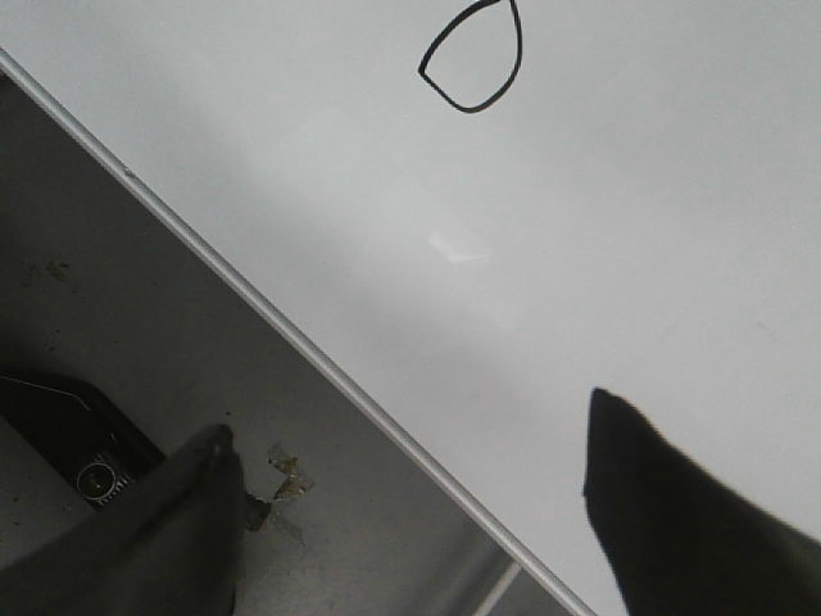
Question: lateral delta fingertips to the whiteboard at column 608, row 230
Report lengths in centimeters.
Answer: 10.2cm right.

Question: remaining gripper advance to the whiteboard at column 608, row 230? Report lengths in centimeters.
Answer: 22.7cm.

